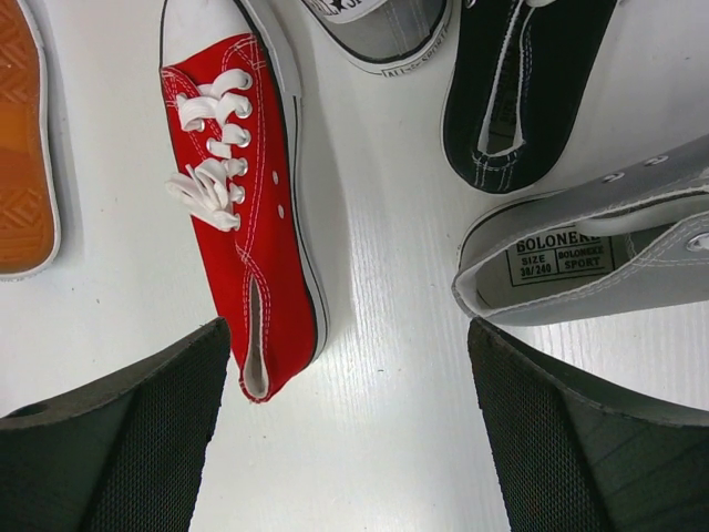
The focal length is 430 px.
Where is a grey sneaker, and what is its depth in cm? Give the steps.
Location: (616, 244)
Edge pixels: (577, 187), (595, 315)
Size in pixels = sqrt((595 - 577)^2 + (315 - 187)^2) = 129 px
Physical size: about 5.9 cm
Distance = focal length * physical size / size in pixels = 430 * 5.9 / 129 = 19.7 cm
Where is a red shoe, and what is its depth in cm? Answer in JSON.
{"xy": [227, 71], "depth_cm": 23.2}
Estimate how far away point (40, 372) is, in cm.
39.0
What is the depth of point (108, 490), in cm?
7.6
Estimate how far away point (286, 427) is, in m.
0.313
